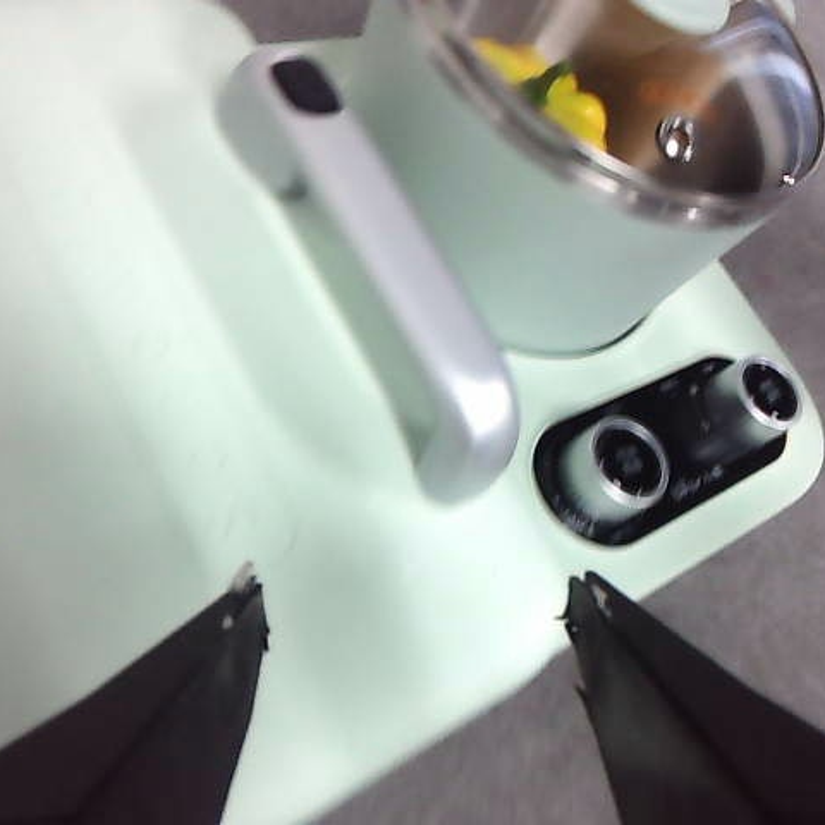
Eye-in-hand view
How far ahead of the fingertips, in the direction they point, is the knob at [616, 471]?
about 13.1 cm
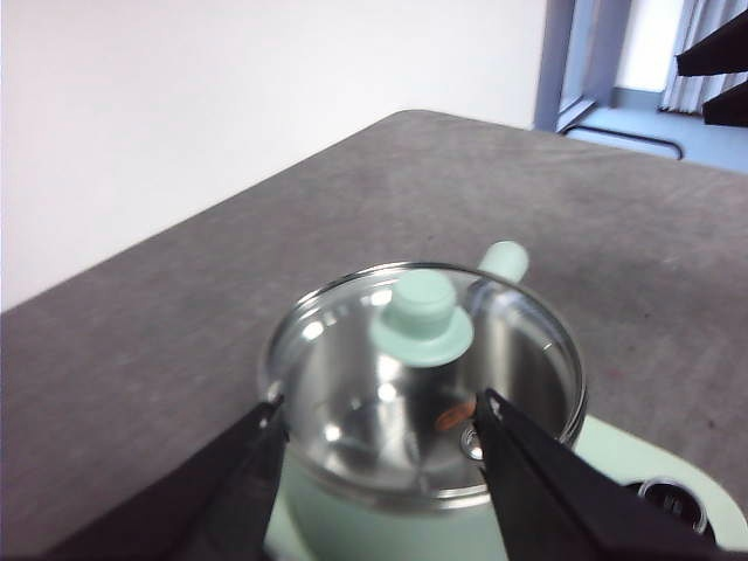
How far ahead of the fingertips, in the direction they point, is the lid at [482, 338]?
about 17.9 cm
